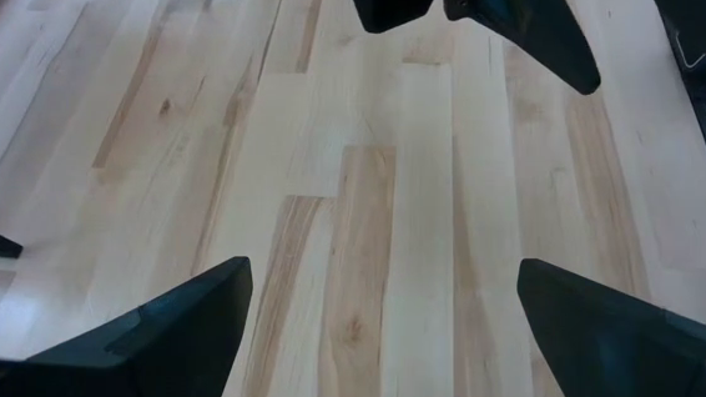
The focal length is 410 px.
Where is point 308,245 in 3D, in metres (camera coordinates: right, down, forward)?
(-0.033, 0.034, 0.296)

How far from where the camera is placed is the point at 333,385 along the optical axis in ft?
0.820

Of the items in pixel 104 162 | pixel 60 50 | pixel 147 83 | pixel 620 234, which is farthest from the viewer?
pixel 60 50

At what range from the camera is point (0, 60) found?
0.425 m

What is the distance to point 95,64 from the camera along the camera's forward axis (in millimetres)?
411

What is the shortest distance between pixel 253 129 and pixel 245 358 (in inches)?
7.43

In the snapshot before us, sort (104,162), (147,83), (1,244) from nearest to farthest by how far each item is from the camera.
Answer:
(1,244) → (104,162) → (147,83)

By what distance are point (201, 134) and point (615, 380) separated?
347mm

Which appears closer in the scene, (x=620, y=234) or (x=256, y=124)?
(x=620, y=234)

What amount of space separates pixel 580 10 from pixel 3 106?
568 mm

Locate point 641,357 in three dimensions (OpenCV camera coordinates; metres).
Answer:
(0.049, 0.027, 0.067)

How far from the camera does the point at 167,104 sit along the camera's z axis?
37.5cm

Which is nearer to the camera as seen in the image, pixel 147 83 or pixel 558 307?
pixel 558 307

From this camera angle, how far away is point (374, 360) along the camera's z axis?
0.255 metres

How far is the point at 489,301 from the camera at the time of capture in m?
0.265

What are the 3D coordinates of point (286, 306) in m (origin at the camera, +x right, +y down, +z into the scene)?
(-0.046, 0.074, 0.276)

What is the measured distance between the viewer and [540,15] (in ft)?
0.497

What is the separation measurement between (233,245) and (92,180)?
0.486ft

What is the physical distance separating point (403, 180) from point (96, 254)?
244 mm

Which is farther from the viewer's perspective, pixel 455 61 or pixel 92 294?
pixel 455 61

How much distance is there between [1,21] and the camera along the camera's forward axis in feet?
1.498

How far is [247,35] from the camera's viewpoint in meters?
0.410
